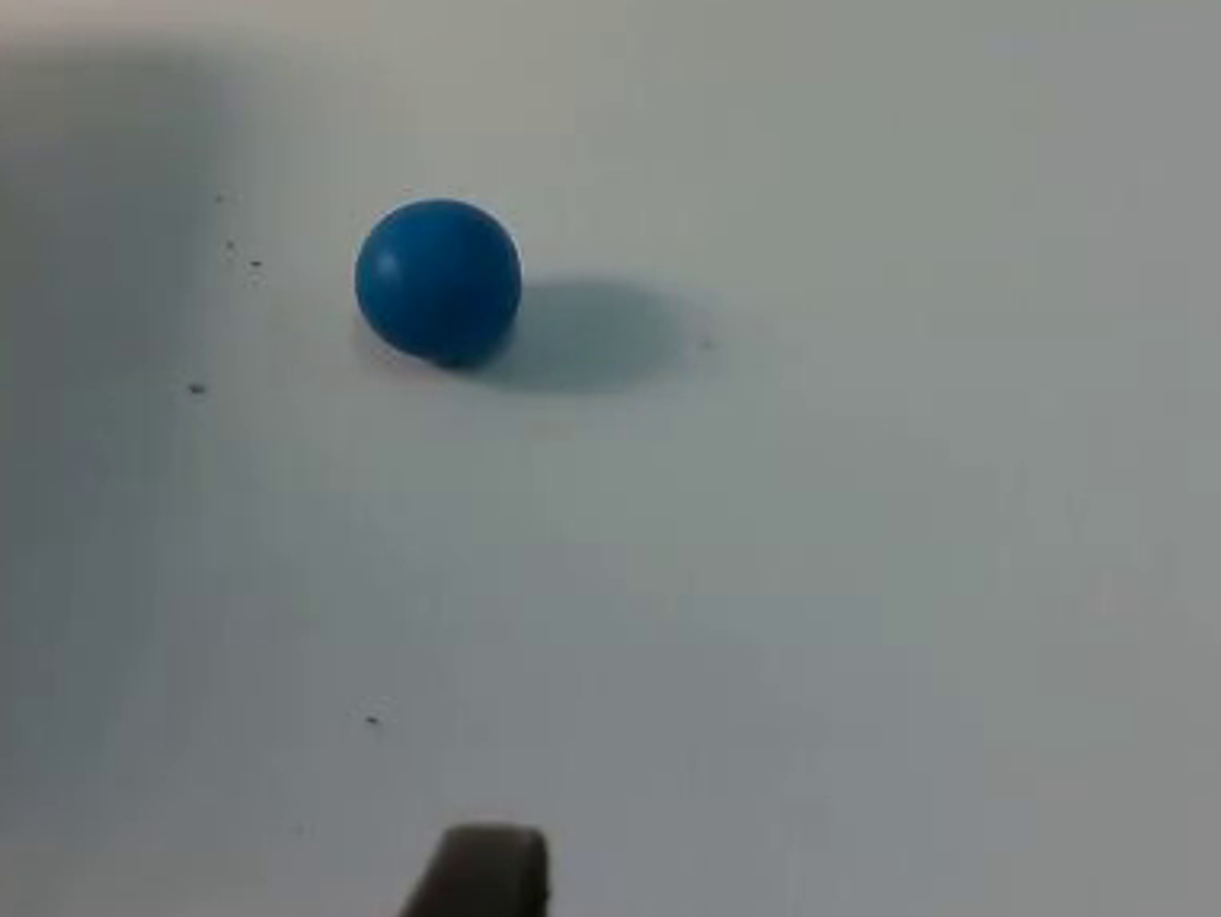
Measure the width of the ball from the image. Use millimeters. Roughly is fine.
43
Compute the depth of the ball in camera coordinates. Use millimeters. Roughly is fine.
492
